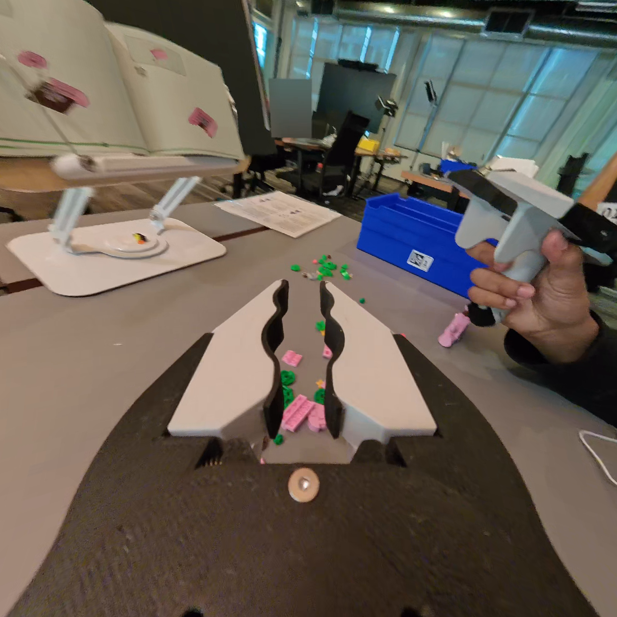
Nearer to camera: the spot at pixel x=524, y=251, or the spot at pixel x=222, y=102? The spot at pixel x=524, y=251.
how far between the spot at pixel x=222, y=102 and the spot at pixel x=56, y=58
[centimeters] 17.3 cm.
State how much farther from the camera the spot at pixel x=356, y=262 is than the spot at pixel x=188, y=286. [centimeters] 17.6 cm.
What's the camera depth reading for the spot at pixel x=56, y=58 (centimeters)? 19.2 cm.
Work out how far the spot at pixel x=162, y=146 is from the camera's viewpoint. [centimeters] 26.6 cm.
the camera and the spot at pixel x=460, y=344 more than 16 cm apart? Yes.
